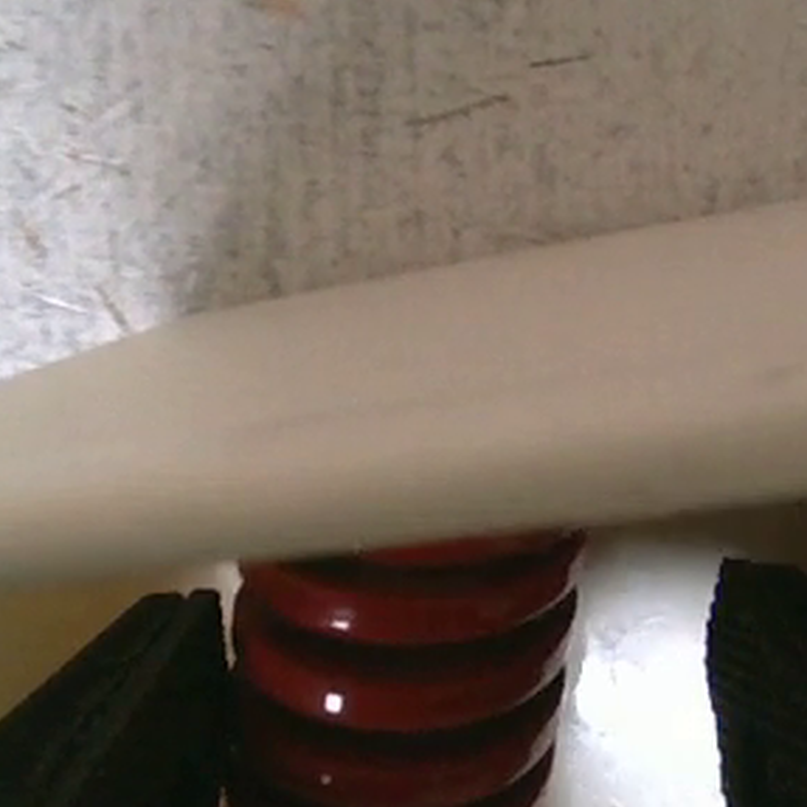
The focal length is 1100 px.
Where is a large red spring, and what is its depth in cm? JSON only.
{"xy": [400, 676], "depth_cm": 8.4}
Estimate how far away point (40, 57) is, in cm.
10.9
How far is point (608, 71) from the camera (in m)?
0.096
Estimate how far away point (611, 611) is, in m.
0.105
